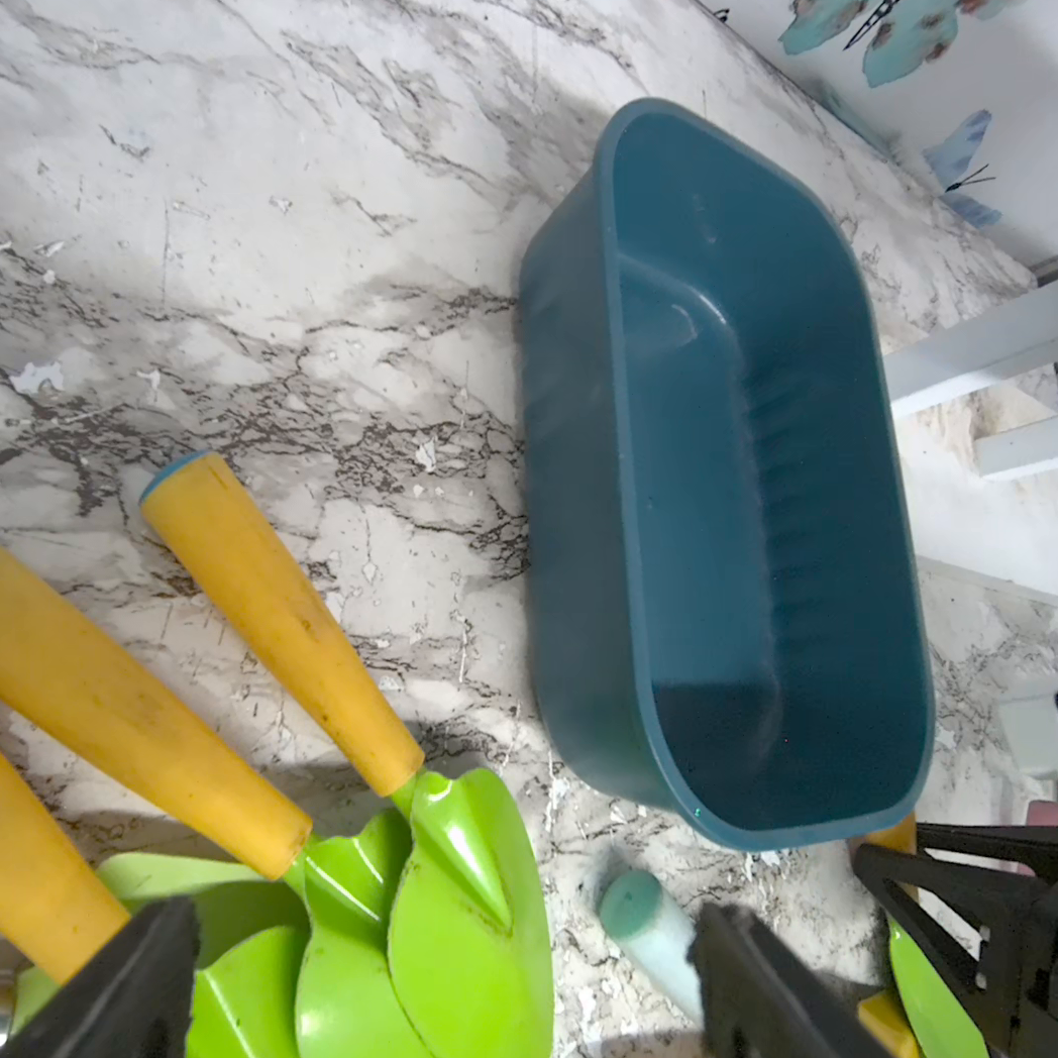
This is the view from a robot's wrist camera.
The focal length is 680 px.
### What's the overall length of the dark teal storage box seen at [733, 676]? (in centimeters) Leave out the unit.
23.7

